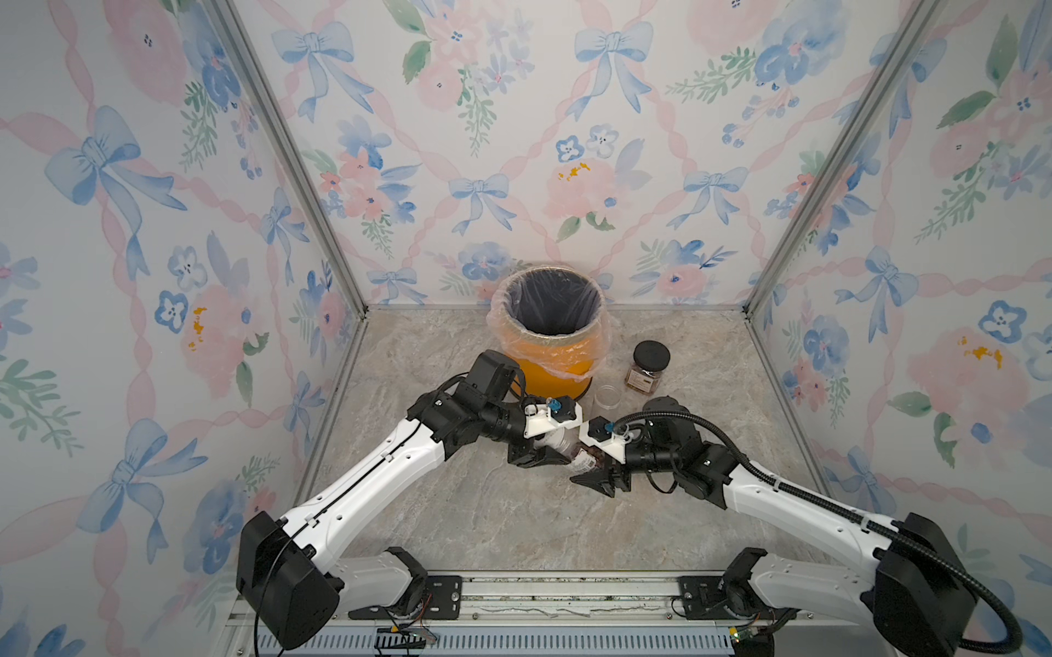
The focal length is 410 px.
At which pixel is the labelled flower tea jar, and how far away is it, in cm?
(651, 355), 99.2 cm
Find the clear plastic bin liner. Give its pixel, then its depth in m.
(536, 314), 1.029 m
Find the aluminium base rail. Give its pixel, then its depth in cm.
(656, 612), 74.7 cm
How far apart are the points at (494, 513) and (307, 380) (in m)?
0.557
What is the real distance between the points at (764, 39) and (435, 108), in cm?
63.9
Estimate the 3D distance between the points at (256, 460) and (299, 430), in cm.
15.4
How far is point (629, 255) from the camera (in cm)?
113.9
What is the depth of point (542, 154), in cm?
92.4
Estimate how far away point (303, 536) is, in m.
0.411
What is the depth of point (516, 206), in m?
1.014
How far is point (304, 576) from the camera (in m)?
0.382
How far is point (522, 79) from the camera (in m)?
0.810
